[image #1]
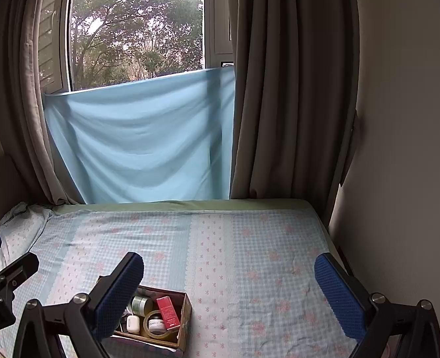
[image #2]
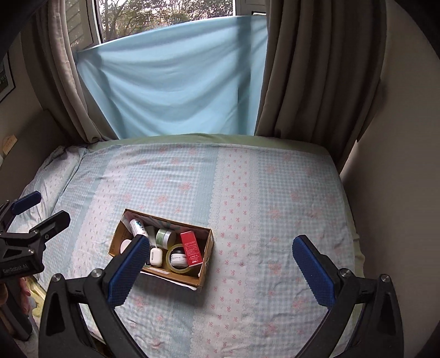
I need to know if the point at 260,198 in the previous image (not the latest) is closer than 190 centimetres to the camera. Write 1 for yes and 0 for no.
1

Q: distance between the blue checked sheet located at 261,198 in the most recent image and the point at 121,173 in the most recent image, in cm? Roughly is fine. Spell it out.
sixty-nine centimetres

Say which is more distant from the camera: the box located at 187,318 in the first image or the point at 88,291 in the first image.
the point at 88,291 in the first image

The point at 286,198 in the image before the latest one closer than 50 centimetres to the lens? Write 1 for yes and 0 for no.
0

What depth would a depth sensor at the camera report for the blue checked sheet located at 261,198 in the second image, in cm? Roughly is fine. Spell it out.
sixty-three centimetres

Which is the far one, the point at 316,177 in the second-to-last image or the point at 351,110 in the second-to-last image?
the point at 316,177 in the second-to-last image

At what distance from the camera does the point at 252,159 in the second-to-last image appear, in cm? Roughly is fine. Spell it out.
ninety-four centimetres

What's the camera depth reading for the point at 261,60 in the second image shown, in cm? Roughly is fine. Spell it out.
sixty-eight centimetres

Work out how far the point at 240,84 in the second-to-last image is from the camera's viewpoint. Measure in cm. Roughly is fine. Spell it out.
seventy-eight centimetres

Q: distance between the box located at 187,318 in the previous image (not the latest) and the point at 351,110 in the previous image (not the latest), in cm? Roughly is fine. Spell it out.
one hundred centimetres

